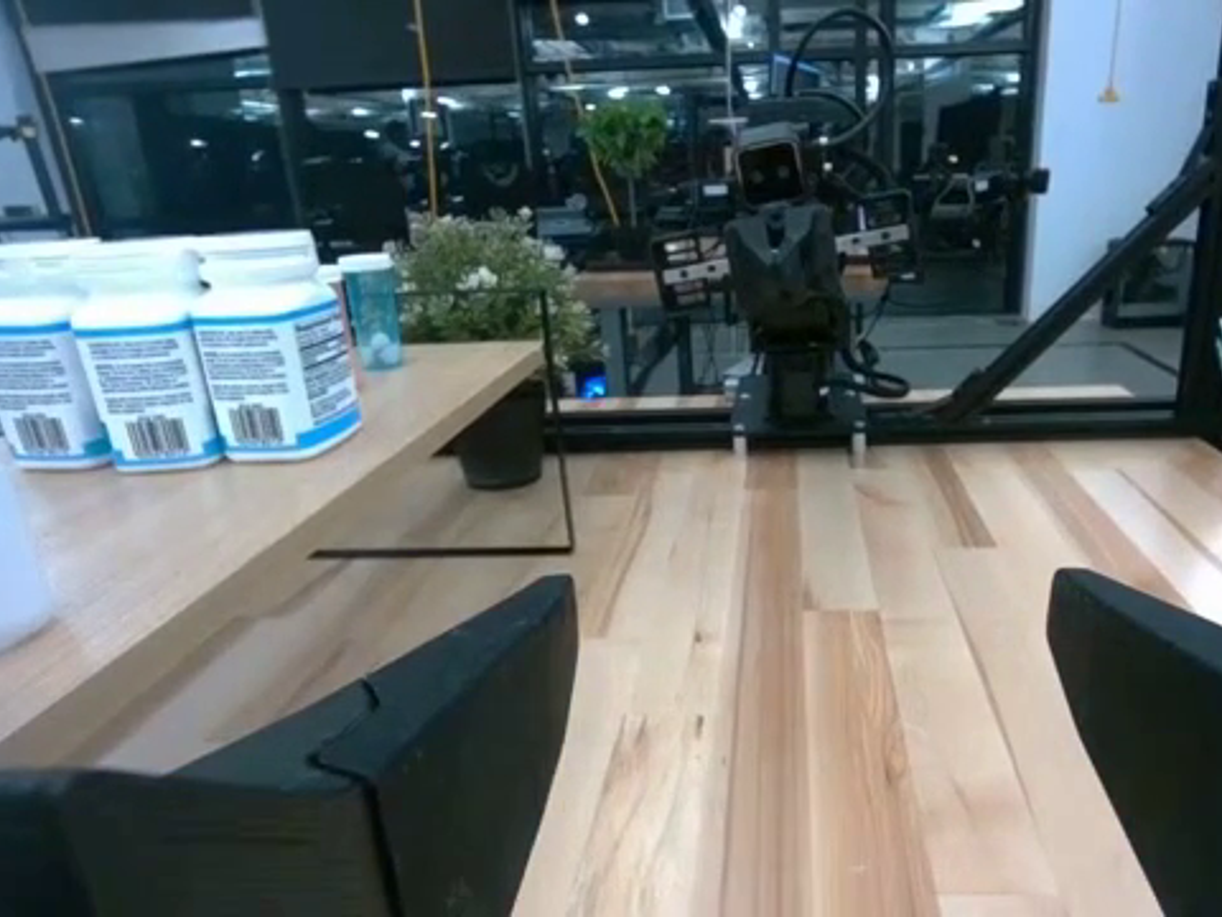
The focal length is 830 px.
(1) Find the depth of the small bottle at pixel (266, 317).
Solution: 29.2 cm
